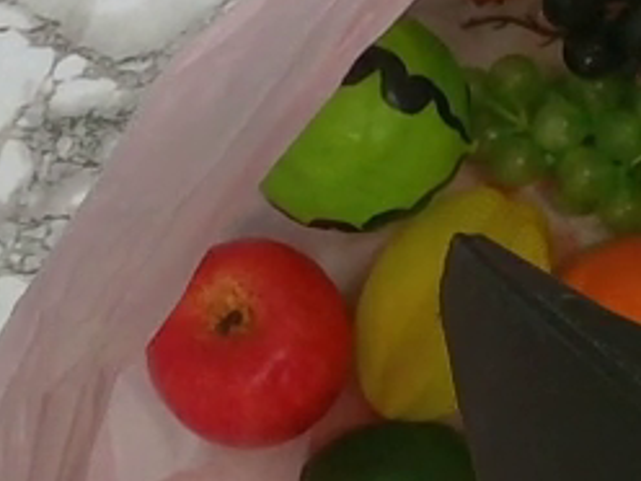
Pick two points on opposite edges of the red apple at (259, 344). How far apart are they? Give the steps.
Real span ≈ 7.3 cm
Opposite edges: (203, 434), (312, 262)
Apparent span = √((312 − 203)² + (434 − 262)²) = 204 px
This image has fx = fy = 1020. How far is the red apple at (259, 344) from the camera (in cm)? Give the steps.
Distance from the camera = focal length × real span ÷ apparent span = 1020 × 7.3 ÷ 204 = 36.5 cm
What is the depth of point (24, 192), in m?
0.466
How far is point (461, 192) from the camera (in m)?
0.353
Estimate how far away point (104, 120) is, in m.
0.447
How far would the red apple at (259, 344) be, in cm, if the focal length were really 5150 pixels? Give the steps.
Distance from the camera = focal length × real span ÷ apparent span = 5150 × 7.3 ÷ 204 = 184.3 cm
